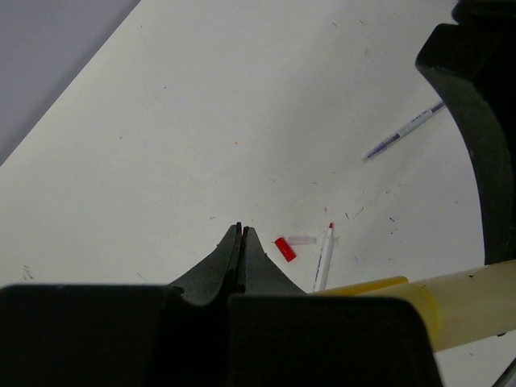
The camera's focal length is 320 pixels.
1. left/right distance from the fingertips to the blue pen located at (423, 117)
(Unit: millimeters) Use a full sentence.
Seen from the wrist camera, the blue pen located at (423, 117) is offset from the fingertips by 208 millimetres right.
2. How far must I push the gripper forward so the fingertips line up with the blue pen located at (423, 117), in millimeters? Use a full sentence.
The approach depth from the fingertips to the blue pen located at (423, 117) is about 242 millimetres.
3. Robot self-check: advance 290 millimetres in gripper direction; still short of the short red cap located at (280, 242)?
Nope
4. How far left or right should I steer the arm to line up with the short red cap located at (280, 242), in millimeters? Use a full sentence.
The TCP must translate sideways to align with the short red cap located at (280, 242), by 33 millimetres right.
